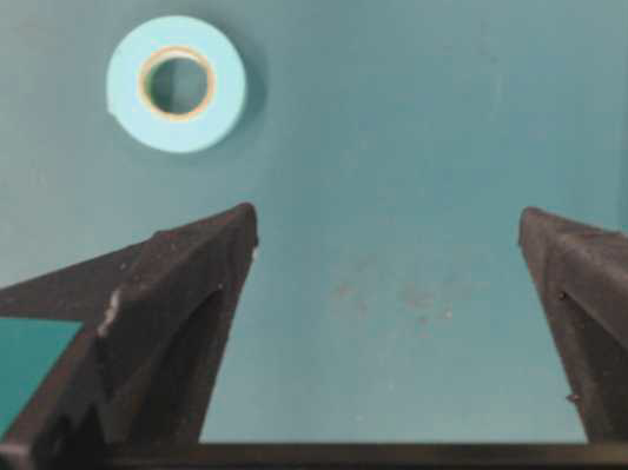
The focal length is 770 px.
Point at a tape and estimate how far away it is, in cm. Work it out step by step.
Position in the image: (163, 39)
Opposite edges: (107, 84), (245, 84)
Apparent size = 245 − 107 = 138 px
Real size ≈ 5.4 cm
Distance = focal length × real size / apparent size = 770 × 5.4 / 138 = 30.1 cm
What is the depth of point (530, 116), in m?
0.32
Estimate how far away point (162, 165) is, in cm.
31.2
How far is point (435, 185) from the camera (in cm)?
31.8
